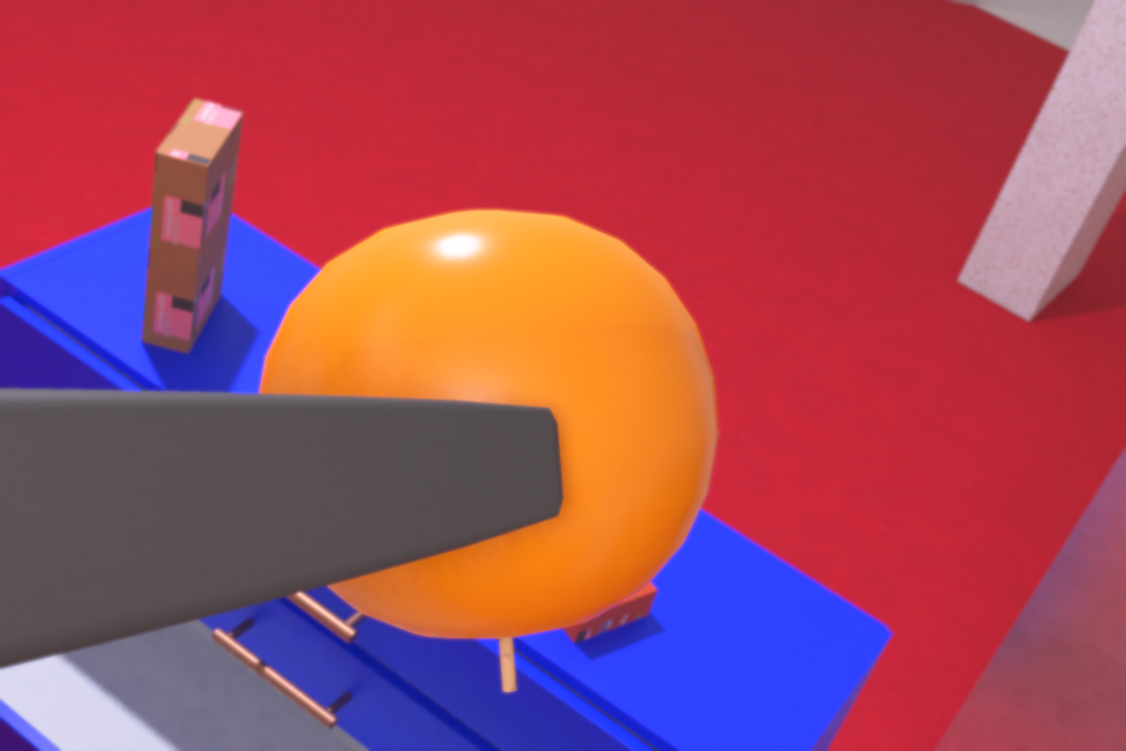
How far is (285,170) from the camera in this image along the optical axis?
8.018 ft

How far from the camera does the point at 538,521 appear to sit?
0.205 metres

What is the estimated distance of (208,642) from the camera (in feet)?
4.404

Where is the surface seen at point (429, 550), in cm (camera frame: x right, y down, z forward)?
(-1.8, 2.4, 19.2)

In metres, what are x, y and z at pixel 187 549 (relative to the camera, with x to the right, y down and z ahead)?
(-0.045, 0.021, 0.171)

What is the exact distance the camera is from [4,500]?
0.523 feet

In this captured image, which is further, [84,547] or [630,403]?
[630,403]

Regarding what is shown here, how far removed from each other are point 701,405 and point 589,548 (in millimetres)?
32

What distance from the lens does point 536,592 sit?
0.223m

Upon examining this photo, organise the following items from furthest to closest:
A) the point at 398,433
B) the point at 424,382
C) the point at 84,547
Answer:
the point at 424,382 → the point at 398,433 → the point at 84,547

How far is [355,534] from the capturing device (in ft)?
0.606

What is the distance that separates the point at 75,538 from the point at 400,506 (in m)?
0.043

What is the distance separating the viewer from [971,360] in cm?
249.6

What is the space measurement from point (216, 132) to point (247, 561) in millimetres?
993

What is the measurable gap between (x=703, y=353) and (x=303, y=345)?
0.067m

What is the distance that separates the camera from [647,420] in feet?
0.727

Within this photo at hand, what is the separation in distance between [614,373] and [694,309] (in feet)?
7.232

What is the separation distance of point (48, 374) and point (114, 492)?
43.54 inches

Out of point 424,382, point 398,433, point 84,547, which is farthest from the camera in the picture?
point 424,382

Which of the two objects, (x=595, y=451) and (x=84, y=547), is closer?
(x=84, y=547)

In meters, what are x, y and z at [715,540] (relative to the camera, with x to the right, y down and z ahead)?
(0.124, 0.134, 1.161)

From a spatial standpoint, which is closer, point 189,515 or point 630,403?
point 189,515

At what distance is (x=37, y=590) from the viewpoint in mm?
161
